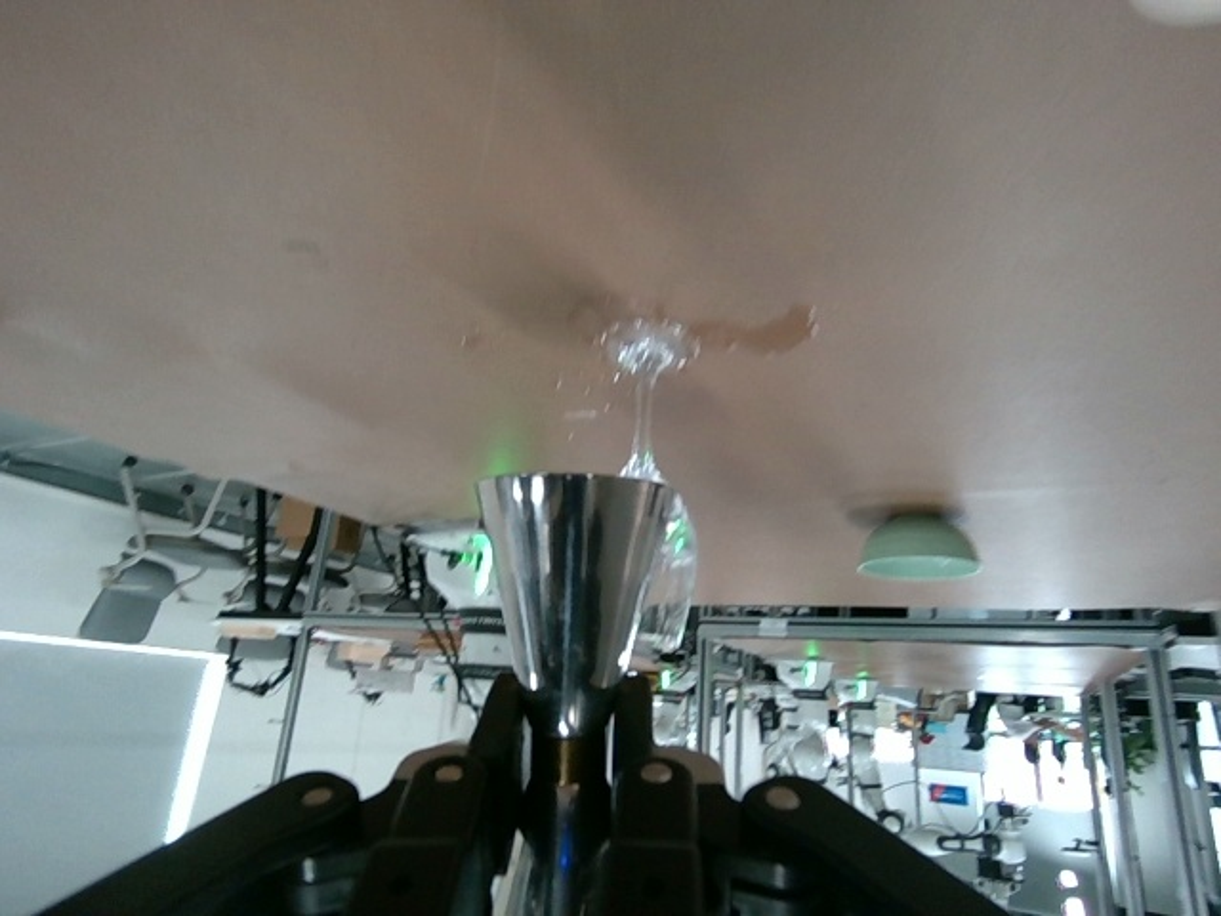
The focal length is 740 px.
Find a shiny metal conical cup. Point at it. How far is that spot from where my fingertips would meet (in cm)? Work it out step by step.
Where the fingertips would meet: pixel (570, 745), depth: about 16.4 cm
Shiny metal conical cup: pixel (579, 539), depth: about 13.6 cm
Ahead = object depth - fingertip depth = 13.6 - 16.4 = -2.8 cm
Right of the fingertips: about 0.3 cm
Down from the fingertips: about -4.9 cm
Total distance = sqrt(ahead^2 + right^2 + down^2) = sqrt((-2.8)^2 + 0.3^2 + (-4.9)^2) = 5.7 cm
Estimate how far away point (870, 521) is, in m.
0.890
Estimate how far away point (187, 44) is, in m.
0.285
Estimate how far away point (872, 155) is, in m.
0.317
